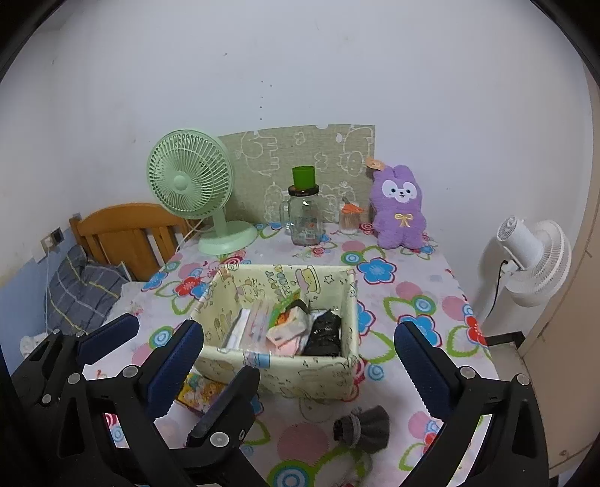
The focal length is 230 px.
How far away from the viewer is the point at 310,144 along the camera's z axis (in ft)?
1.858

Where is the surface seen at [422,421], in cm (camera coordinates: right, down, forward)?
(14.9, 19.9, 19.5)

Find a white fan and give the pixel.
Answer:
(533,254)

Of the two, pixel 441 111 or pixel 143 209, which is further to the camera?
pixel 143 209

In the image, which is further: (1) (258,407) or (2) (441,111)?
(2) (441,111)

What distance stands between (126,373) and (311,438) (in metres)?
0.232

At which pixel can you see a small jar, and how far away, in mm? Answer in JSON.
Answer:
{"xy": [349, 218], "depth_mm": 577}

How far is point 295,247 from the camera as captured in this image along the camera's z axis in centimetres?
56.7

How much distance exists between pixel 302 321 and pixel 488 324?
1.126m

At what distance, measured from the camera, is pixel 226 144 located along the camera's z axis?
592 millimetres

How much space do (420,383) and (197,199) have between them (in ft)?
1.631

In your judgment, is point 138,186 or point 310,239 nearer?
point 310,239

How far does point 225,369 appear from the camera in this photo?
22.6 cm

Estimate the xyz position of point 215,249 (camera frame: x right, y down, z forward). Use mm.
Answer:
(-215, -20, 575)

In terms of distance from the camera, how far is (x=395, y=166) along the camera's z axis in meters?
0.557

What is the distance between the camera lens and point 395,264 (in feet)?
1.541

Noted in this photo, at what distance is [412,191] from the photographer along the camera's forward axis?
19.81 inches

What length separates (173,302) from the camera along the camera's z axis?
1.384 ft

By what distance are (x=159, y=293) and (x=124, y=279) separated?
598 mm

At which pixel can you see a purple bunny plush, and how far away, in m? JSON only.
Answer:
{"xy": [399, 205], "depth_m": 0.497}

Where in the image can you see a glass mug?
(306, 220)

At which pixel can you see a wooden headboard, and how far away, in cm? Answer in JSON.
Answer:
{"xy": [128, 232], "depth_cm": 79.0}

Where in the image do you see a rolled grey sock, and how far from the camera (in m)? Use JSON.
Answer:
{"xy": [362, 425], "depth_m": 0.184}
